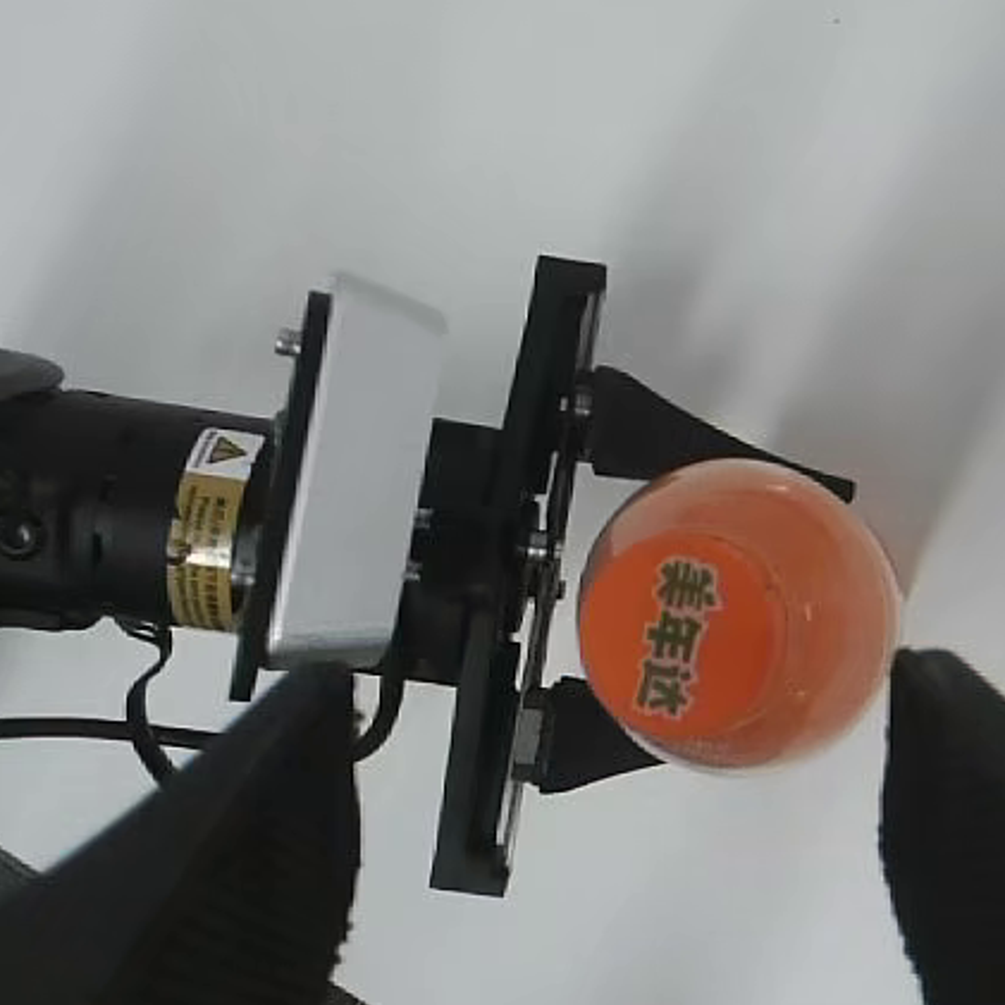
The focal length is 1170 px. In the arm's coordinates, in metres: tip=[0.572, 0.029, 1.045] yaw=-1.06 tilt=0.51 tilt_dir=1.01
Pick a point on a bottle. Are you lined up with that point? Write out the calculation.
Bottle: at (736, 590)
Going straight down, the gripper lands at: (701, 687)
Gap right in the picture ≈ 0.005 m
Gap up in the picture ≈ 0.013 m
Picture right, in the arm's axes = (cos(yaw), sin(yaw)) = (cos(-1.06), sin(-1.06)) = (0.489, -0.872)
Picture up, in the arm's axes = (-sin(yaw), cos(yaw)) = (0.872, 0.489)
Move = gap right × picture right + gap up × picture up = 0.005 × (0.489, -0.872) + 0.013 × (0.872, 0.489) = (0.014, 0.002) m
New position = tip + move = (0.572, 0.029) + (0.014, 0.002) = (0.586, 0.031) m
Distance to move = √(0.014² + 0.002²) = 0.014 m
Lined up (within 0.02 m)? 0.014 < 0.02, so yes
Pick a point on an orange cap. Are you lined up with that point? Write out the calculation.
Orange cap: at (683, 617)
Going straight down, the gripper lands at: (701, 687)
Gap right in the picture ≈ -0.002 m
Gap up in the picture ≈ 0.010 m
Picture right, in the arm's axes = (cos(yaw), sin(yaw)) = (cos(-1.06), sin(-1.06)) = (0.489, -0.872)
Picture up, in the arm's axes = (-sin(yaw), cos(yaw)) = (0.872, 0.489)
Move = gap right × picture right + gap up × picture up = -0.002 × (0.489, -0.872) + 0.010 × (0.872, 0.489) = (0.008, 0.007) m
New position = tip + move = (0.572, 0.029) + (0.008, 0.007) = (0.580, 0.036) m
Distance to move = √(0.008² + 0.007²) = 0.011 m
Lined up (within 0.02 m)? 0.011 < 0.02, so yes
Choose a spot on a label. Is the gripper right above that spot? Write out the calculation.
Label: at (211, 490)
Going straight down, the gripper lands at: (701, 687)
Gap right in the picture ≈ -0.131 m
Gap up in the picture ≈ 0.031 m
Picture right, in the arm's axes = (cos(yaw), sin(yaw)) = (cos(-1.06), sin(-1.06)) = (0.489, -0.872)
Picture up, in the arm's axes = (-sin(yaw), cos(yaw)) = (0.872, 0.489)
Move = gap right × picture right + gap up × picture up = -0.131 × (0.489, -0.872) + 0.031 × (0.872, 0.489) = (-0.037, 0.129) m
New position = tip + move = (0.572, 0.029) + (-0.037, 0.129) = (0.535, 0.158) m
Distance to move = √((-0.037)² + 0.129²) = 0.134 m
Lined up (within 0.02 m)? 0.134 ≥ 0.02, so no
